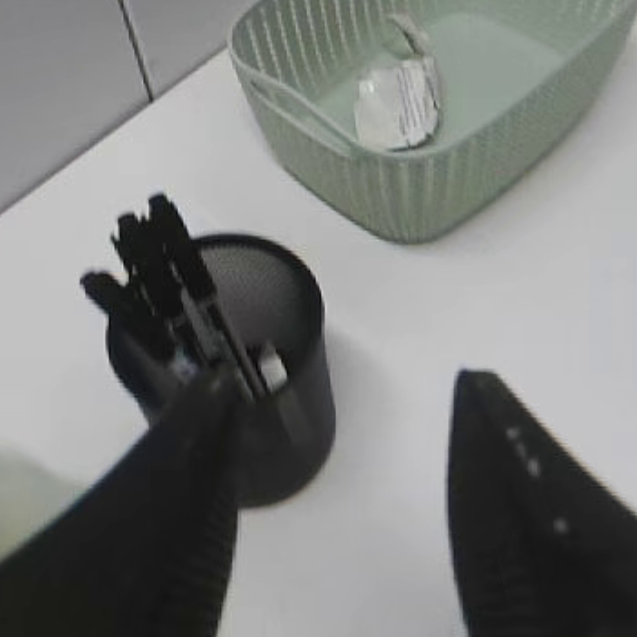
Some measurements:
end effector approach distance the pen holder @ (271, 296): 0.222 m
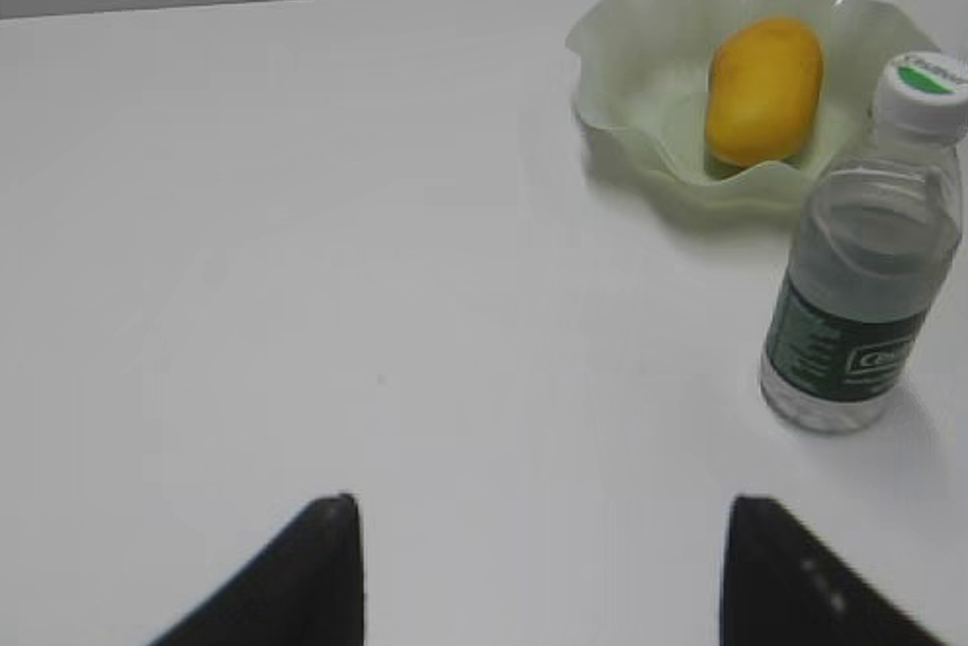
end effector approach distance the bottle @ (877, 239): 0.236 m
